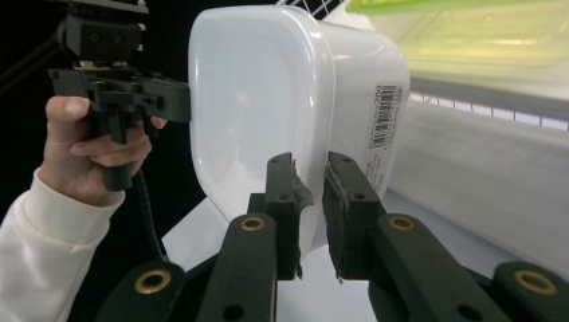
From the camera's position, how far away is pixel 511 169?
320 millimetres

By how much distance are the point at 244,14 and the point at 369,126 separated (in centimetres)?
7.8

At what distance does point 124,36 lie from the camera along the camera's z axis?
248mm

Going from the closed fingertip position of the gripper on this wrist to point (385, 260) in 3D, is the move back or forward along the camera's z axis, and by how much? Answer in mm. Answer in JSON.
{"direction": "back", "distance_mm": 49}

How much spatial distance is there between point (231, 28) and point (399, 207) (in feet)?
1.03

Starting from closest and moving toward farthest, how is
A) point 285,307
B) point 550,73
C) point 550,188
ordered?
point 550,73 < point 550,188 < point 285,307

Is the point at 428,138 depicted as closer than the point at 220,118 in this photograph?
No

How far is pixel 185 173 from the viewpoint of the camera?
1287 millimetres

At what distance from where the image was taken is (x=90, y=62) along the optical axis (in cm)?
23.9

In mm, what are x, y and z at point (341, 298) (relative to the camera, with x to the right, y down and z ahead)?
(67, 161, 339)

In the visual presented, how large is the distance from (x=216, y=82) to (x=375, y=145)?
100mm

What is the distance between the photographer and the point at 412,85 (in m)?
0.21

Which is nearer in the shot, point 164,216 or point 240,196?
point 240,196

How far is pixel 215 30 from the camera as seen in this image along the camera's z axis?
0.17 meters

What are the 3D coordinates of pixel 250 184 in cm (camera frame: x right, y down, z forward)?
(-2.0, 1.4, 17.3)

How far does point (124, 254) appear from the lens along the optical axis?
1.33 meters

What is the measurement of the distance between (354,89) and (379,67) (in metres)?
0.02

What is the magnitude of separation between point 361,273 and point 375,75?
3.45 inches

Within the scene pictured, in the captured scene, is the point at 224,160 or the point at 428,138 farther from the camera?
the point at 428,138

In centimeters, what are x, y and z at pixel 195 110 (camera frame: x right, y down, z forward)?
(-6.3, -3.5, 20.6)

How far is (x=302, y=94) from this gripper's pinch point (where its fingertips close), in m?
0.03

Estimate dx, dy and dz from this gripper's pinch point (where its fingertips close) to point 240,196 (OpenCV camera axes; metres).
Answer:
(-0.036, 0.016, 0.071)

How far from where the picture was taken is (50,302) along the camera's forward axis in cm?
31.6

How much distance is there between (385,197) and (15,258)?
0.42m

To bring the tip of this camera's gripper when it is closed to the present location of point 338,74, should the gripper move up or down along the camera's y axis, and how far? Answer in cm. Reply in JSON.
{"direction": "up", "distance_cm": 3.9}

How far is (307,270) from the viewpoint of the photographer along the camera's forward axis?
383 millimetres

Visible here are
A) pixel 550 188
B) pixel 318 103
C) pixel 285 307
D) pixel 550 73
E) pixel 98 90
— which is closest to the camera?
pixel 318 103
